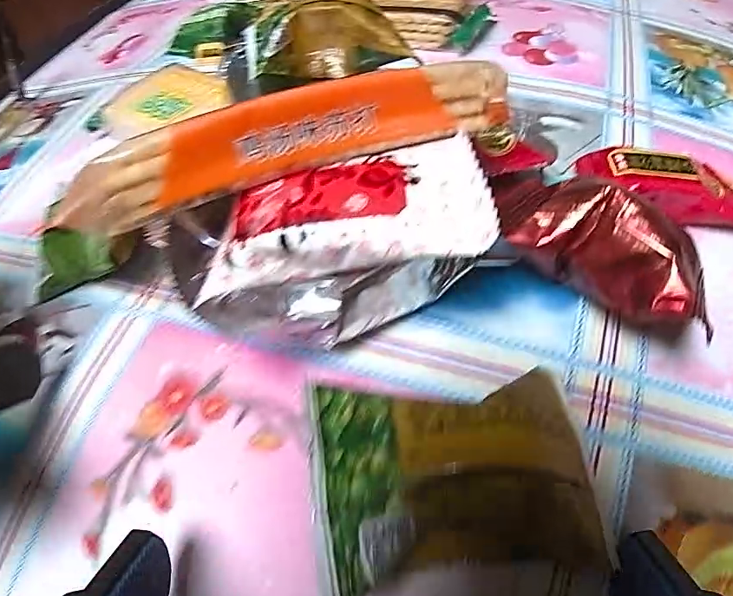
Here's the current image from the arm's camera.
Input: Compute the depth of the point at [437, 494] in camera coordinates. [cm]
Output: 11.5 centimetres
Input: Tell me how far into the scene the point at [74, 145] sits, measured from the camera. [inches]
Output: 10.0 inches
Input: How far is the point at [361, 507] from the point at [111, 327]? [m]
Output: 0.105 metres
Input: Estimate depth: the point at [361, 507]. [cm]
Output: 11.6 centimetres
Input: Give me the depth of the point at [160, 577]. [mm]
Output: 97 millimetres
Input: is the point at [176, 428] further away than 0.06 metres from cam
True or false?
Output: true
